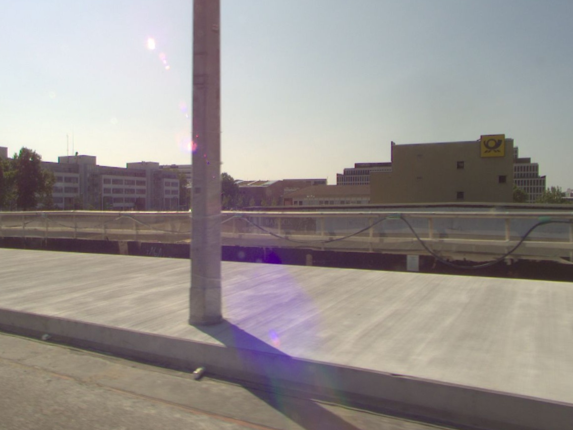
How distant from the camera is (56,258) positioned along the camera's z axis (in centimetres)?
1172

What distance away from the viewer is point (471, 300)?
704 centimetres

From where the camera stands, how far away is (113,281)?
8.38m

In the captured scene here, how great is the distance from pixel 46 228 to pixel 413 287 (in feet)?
38.4

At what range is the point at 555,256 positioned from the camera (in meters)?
9.09

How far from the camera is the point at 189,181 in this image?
569cm

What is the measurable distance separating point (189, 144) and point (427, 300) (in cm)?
385

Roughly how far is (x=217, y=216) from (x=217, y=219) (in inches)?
1.5

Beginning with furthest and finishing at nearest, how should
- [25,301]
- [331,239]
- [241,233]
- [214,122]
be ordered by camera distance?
[241,233]
[331,239]
[25,301]
[214,122]

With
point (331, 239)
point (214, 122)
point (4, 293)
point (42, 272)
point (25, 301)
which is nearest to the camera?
point (214, 122)

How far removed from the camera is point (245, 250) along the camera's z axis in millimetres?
11663

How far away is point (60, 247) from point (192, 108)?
36.3ft

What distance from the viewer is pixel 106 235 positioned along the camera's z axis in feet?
44.7

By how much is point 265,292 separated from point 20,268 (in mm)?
5935

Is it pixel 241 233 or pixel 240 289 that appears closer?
pixel 240 289

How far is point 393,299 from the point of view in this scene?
708 centimetres

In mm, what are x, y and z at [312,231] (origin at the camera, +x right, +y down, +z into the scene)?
(539, 349, 10889)

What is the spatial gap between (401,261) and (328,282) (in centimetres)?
236

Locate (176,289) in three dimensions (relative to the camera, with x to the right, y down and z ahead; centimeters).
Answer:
(-174, 114, 767)

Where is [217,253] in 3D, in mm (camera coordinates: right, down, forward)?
(-796, 420, 5600)

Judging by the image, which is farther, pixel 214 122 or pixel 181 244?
pixel 181 244

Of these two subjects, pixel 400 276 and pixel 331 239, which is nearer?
pixel 400 276

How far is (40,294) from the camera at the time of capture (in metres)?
7.31
